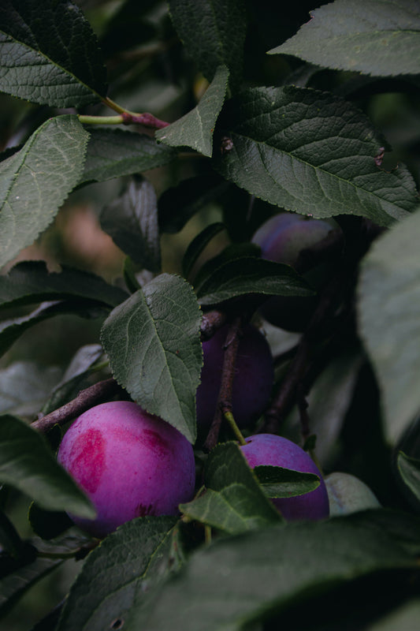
The 3D distance between the branch at (x=79, y=405) and the twig at (x=224, y=383) comes to 5 cm.
The camera sees the twig at (x=224, y=383) at a depth of 24 cm.
The plum at (x=127, y=464) is at a depth of 22 cm.
The straight-line distance between the spot at pixel (x=73, y=19) and the leaf at (x=311, y=155) is 9 cm.
From the plum at (x=127, y=464) to the spot at pixel (x=263, y=369) it is 7 cm.
